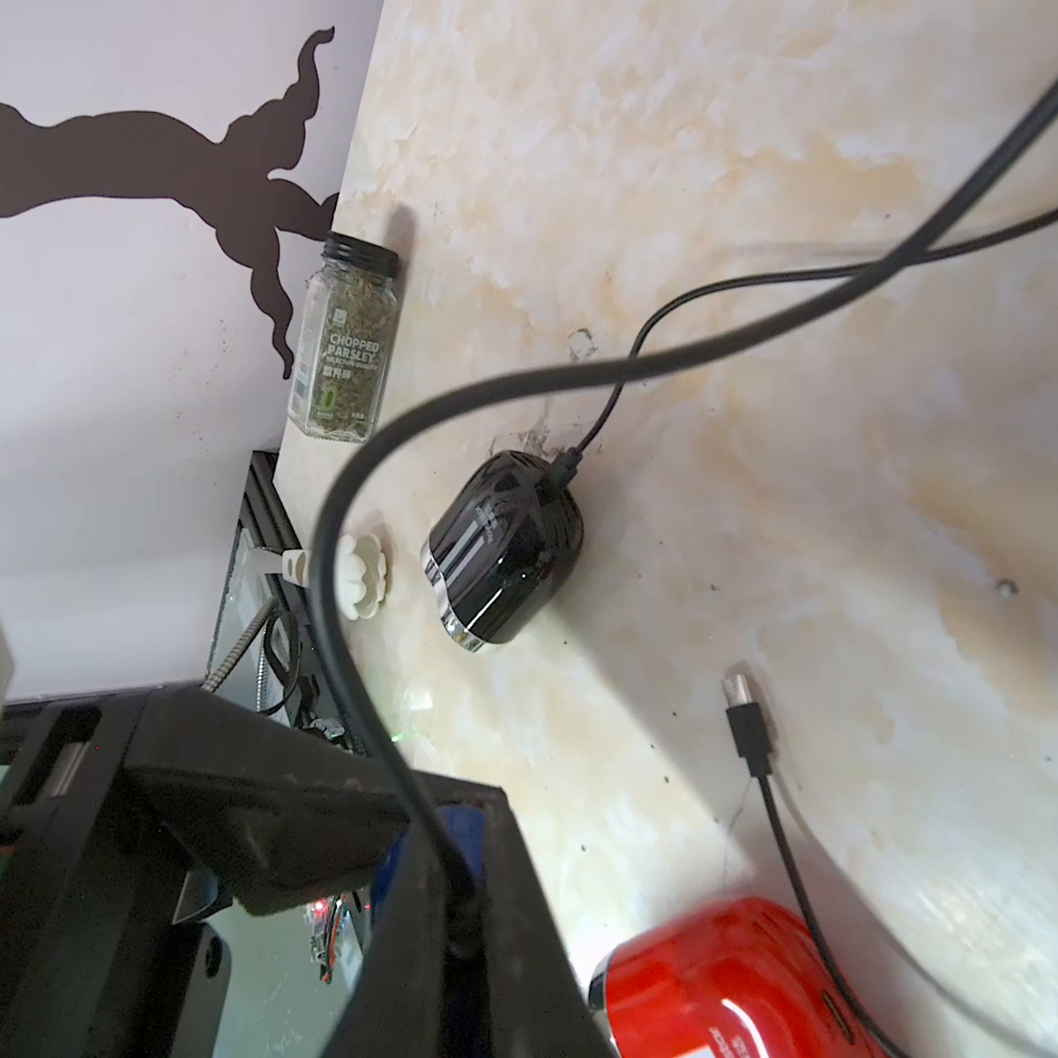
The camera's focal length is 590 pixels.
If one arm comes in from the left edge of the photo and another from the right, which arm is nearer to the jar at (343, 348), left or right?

Left.

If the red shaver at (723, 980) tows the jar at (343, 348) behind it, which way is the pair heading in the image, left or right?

Right.

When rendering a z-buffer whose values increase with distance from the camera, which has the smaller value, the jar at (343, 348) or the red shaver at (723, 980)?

The red shaver.

